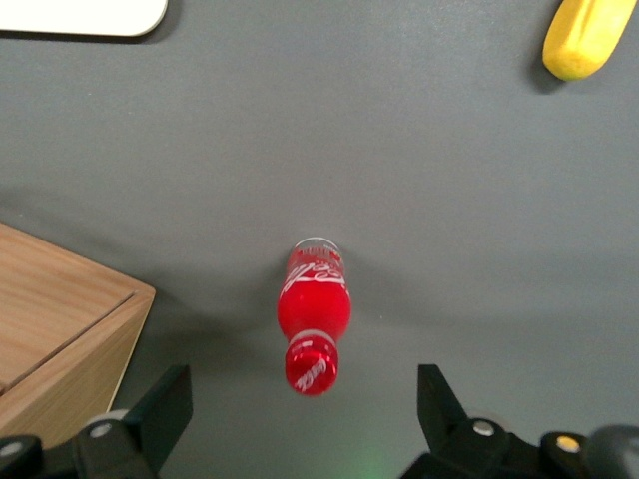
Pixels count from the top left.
more distant: point (187, 349) or the coke bottle seen at (313, 311):
Point (187, 349)
more distant: point (227, 411) or point (34, 328):
Point (227, 411)
Euclidean distance the coke bottle seen at (313, 311) to point (383, 342):
178 mm
point (461, 371) camera range:
403 mm
measured distance point (227, 411) to point (187, 349):
82 mm
point (425, 264) z-depth:
372 mm
